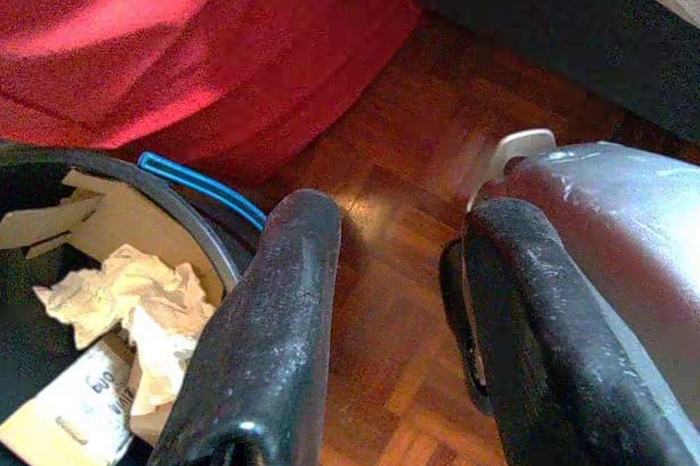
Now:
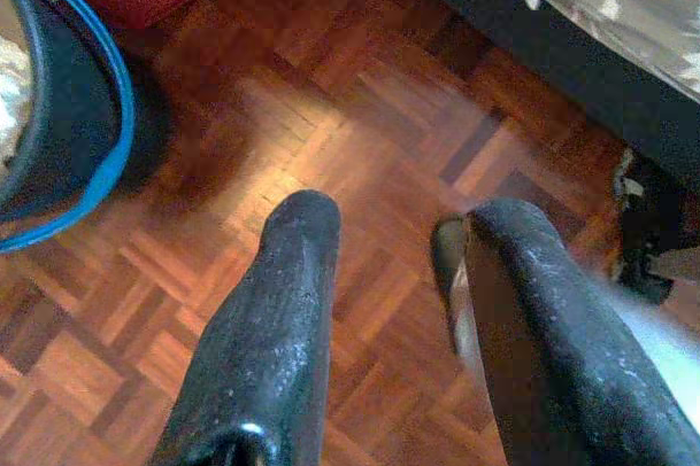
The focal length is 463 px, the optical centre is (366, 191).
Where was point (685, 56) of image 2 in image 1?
out of view
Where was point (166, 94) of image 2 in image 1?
hidden
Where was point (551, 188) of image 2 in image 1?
out of view
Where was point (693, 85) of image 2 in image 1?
out of view
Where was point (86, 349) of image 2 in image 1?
out of view
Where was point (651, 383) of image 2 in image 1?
on the gripper
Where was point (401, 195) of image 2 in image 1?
hidden
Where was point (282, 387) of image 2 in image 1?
on the gripper
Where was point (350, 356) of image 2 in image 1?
out of view
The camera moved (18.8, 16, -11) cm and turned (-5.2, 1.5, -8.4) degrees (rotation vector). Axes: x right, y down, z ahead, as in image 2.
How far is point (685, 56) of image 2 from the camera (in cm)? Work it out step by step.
Match in image 1: out of view, so can't triangulate
Depth ~ 34.9 cm
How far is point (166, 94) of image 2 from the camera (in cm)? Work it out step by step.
Match in image 1: hidden, so can't triangulate
Depth ~ 67.3 cm
